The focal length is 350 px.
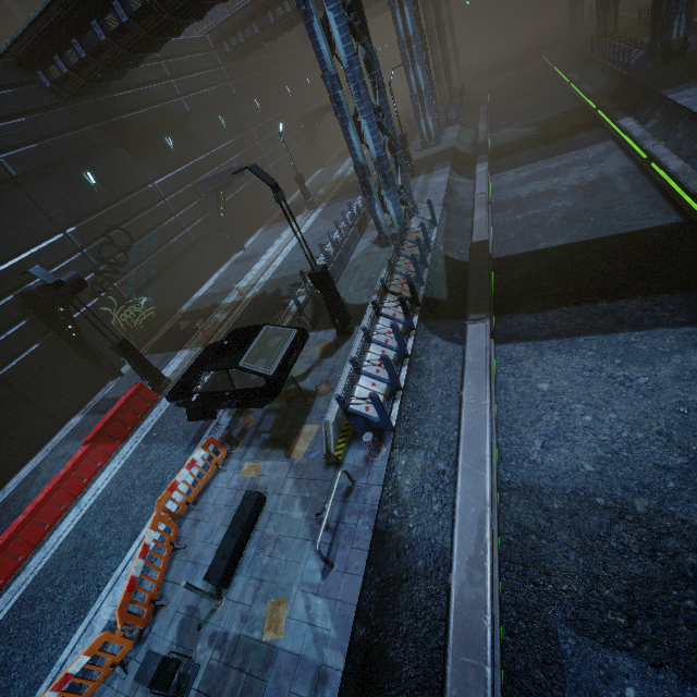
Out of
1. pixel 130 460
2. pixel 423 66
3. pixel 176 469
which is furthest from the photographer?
pixel 423 66

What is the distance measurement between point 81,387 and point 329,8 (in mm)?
17288

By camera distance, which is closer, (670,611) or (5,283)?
(670,611)

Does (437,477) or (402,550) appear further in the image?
(437,477)

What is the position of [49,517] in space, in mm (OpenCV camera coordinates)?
(-8618, 4882, 10047)

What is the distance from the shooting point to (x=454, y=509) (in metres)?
6.64

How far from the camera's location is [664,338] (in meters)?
8.45

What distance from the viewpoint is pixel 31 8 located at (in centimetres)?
3416

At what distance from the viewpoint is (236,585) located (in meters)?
6.77

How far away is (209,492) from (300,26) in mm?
44135

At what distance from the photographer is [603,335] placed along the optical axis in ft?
30.0

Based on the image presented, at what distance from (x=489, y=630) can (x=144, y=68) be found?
2811cm

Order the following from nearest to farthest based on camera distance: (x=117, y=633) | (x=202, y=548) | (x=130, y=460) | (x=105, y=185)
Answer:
(x=117, y=633) < (x=202, y=548) < (x=130, y=460) < (x=105, y=185)

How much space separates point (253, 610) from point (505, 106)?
39687 millimetres

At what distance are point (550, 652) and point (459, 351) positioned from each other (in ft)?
23.0

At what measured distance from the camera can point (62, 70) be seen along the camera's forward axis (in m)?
14.1

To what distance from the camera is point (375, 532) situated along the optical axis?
6637 millimetres

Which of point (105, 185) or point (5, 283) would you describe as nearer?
point (5, 283)

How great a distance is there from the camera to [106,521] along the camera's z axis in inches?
373

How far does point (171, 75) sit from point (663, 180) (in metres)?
26.1

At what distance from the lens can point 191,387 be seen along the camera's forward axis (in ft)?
30.5

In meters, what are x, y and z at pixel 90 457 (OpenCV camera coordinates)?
(-8.26, 3.51, 11.18)

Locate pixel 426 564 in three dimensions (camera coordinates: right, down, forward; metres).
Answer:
(1.48, 4.10, 6.60)
